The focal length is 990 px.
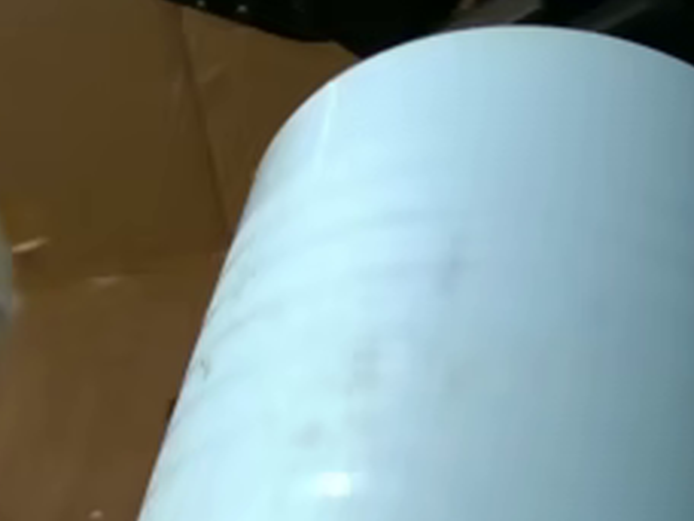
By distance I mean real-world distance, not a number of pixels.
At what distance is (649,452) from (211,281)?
0.92m

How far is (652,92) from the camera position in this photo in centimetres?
9.4

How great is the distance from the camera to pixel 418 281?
0.08 metres

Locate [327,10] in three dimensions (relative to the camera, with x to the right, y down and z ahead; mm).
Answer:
(-3, -58, 241)

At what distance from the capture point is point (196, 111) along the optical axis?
0.95 meters

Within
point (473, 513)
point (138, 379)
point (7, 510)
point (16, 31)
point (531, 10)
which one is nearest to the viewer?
point (473, 513)

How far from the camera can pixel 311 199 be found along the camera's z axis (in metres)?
0.10

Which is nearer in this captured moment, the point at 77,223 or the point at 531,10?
the point at 531,10

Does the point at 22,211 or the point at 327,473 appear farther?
the point at 22,211

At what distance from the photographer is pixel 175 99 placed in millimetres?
947

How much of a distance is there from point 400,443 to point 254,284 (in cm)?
2.7

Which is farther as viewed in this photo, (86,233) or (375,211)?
(86,233)

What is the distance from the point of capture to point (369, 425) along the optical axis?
0.256ft

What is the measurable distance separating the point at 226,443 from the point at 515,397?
2.5 centimetres

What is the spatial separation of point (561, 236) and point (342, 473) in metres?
0.03

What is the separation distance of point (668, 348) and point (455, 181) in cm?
2.4

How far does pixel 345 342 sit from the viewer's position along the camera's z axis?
0.08 m

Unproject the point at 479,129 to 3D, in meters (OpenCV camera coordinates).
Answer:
(0.013, -0.012, 0.093)

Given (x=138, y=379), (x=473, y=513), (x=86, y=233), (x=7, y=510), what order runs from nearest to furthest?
(x=473, y=513)
(x=7, y=510)
(x=138, y=379)
(x=86, y=233)

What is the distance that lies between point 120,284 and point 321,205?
3.090ft

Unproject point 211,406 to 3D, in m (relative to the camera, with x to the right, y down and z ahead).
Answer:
(-0.012, 0.013, 0.091)

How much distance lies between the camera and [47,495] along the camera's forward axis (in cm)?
69.2

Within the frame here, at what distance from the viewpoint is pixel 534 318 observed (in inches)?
3.15
